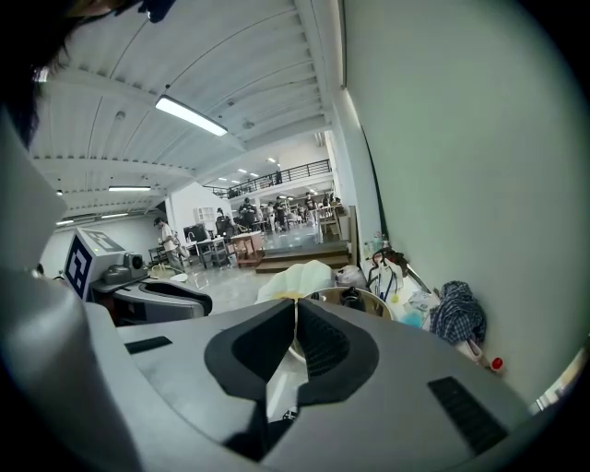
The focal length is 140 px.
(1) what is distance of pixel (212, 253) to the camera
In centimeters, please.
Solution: 360.1 centimeters or so.
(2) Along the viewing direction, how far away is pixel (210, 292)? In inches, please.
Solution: Looks like 83.2 inches.
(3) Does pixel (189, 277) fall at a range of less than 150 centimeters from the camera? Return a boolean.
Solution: False
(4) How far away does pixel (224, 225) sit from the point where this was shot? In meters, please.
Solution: Pixel (224, 225) sits about 4.259 meters away.
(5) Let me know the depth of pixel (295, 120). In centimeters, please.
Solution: Roughly 229.4 centimeters from the viewpoint.
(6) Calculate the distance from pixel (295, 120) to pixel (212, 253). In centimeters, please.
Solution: roughly 385.9 centimeters
